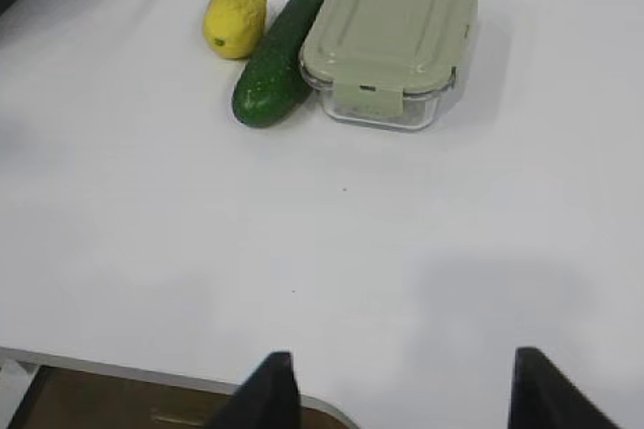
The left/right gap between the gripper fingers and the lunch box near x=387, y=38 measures 0.001 m left.
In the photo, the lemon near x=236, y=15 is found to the left of the gripper.
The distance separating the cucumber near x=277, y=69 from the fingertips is 0.390 m.
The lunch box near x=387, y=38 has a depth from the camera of 0.450 m.
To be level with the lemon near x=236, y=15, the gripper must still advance 0.430 m.
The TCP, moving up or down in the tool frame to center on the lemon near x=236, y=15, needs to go 0.025 m up.
